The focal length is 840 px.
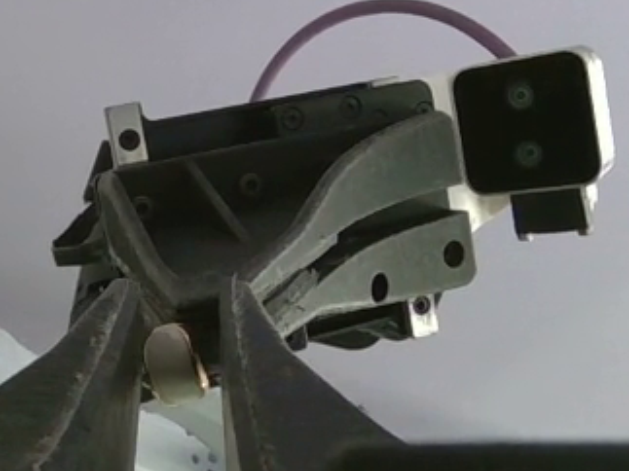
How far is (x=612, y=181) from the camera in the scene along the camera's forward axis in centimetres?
77.3

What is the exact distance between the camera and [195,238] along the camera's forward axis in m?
0.199

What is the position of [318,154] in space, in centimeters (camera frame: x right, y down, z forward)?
(0.0, -2.3, 23.6)

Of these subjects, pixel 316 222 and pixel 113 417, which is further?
pixel 316 222

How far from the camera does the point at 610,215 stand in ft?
2.585

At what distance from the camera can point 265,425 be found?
0.082 metres

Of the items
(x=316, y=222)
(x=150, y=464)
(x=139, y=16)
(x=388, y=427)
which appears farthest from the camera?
(x=388, y=427)

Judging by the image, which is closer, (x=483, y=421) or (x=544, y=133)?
(x=544, y=133)

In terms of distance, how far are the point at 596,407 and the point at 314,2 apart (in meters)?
0.494

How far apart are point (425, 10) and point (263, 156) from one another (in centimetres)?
49.3

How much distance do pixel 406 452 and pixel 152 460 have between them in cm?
49.0

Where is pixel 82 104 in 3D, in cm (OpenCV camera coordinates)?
(-20.0, -11.3, 70.3)

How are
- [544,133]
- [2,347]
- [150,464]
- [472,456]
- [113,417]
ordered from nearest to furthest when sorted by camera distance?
[472,456] → [113,417] → [544,133] → [2,347] → [150,464]

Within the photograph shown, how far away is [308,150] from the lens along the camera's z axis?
0.770 ft

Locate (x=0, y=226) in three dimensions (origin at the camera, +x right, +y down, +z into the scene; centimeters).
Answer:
(-28.8, -0.8, 74.5)

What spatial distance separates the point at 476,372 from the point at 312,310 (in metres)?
0.694

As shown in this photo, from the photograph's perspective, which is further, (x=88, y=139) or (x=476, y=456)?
(x=88, y=139)

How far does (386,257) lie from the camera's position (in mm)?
226

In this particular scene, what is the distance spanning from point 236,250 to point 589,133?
132mm

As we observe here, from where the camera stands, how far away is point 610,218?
2.590 feet

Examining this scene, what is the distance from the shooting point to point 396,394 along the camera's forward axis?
2.821 feet

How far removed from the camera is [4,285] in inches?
30.37
